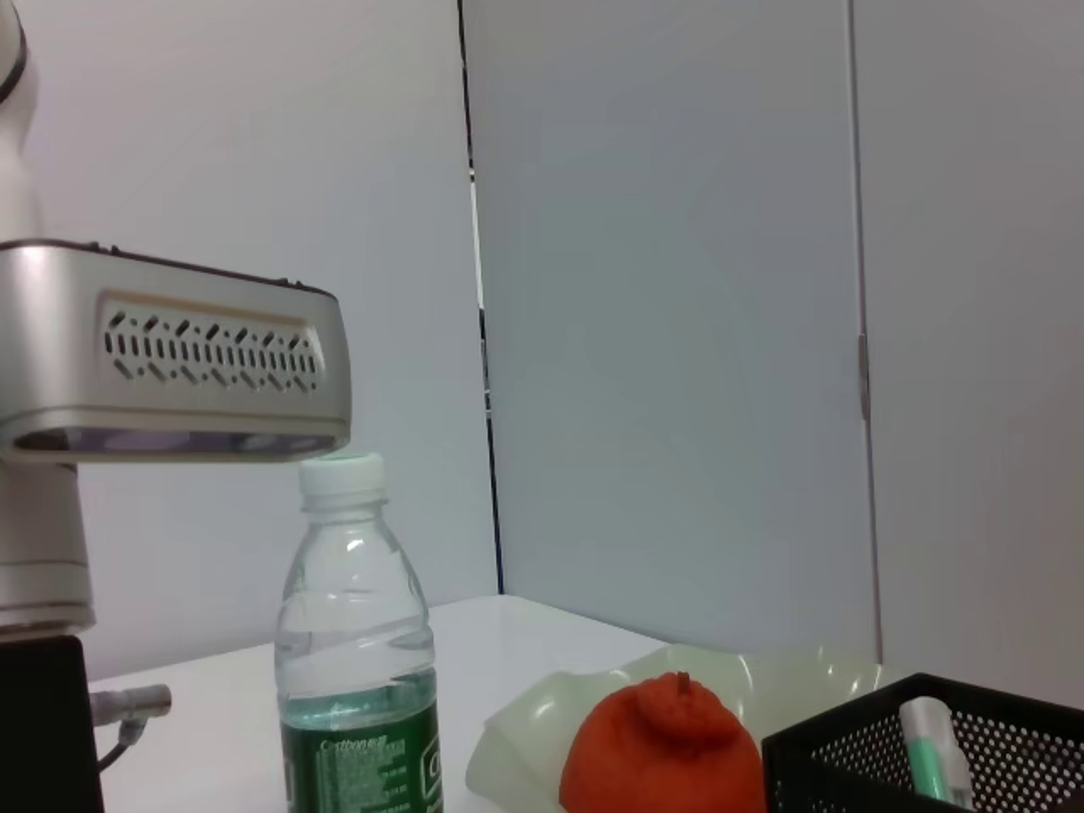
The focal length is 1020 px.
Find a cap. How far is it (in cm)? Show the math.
Location: (336, 481)
Opposite edges: (300, 481), (383, 481)
Apparent size = 383 − 300 = 83 px
Real size ≈ 3.0 cm
Depth = focal length × real size / apparent size = 1020 × 3.0 / 83 = 36.9 cm
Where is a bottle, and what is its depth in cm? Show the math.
Location: (356, 676)
Opposite edges: (276, 639), (430, 631)
Apparent size = √((430 − 276)² + (639 − 631)²) = 154 px
Real size ≈ 5.7 cm
Depth = focal length × real size / apparent size = 1020 × 5.7 / 154 = 37.8 cm
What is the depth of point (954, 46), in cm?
51.7
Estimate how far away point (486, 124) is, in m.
0.861
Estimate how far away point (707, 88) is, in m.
0.655
